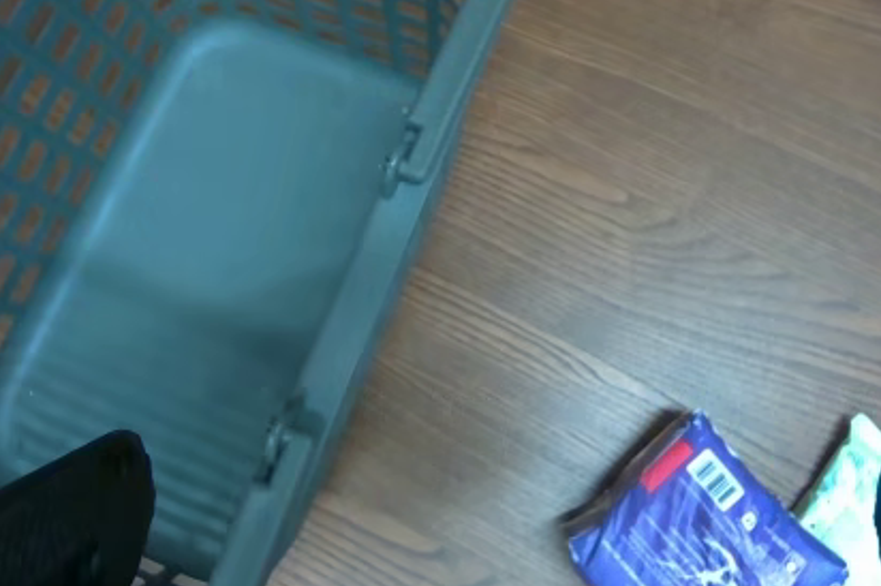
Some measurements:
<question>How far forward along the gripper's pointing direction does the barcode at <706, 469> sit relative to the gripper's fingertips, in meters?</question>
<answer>about 0.246 m</answer>
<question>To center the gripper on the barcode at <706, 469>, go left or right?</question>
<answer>right</answer>
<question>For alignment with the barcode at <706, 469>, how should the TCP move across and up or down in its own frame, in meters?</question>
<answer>right by 0.125 m and down by 0.247 m</answer>
